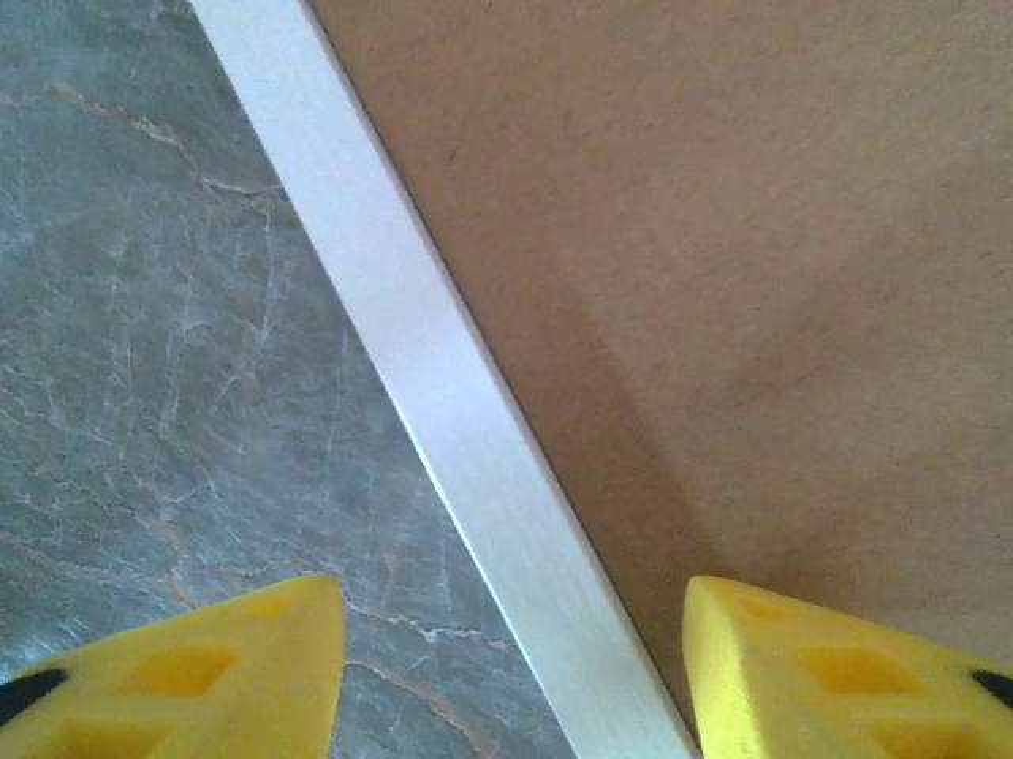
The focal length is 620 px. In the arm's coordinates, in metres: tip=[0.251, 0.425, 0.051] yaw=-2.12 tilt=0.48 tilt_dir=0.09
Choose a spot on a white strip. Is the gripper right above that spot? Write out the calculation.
White strip: at (613, 675)
Where the gripper would land: (541, 569)
Offset right in the picture ≈ 0.013 m
Offset up in the picture ≈ -0.018 m
Picture right, in the arm's axes = (cos(yaw), sin(yaw)) = (cos(-2.12), sin(-2.12)) = (-0.522, -0.853)
Picture up, in the arm's axes = (-sin(yaw), cos(yaw)) = (0.853, -0.522)
Move = offset right × picture right + offset up × picture up = 0.013 × (-0.522, -0.853) + (-0.018) × (0.853, -0.522) = (-0.022, -0.002) m
Target = tip + move = (0.251, 0.425) + (-0.022, -0.002) = (0.229, 0.423) m
Distance to move = √((-0.022)² + (-0.002)²) = 0.022 m
Lined up (within 0.02 m)? 0.022 ≥ 0.02, so no
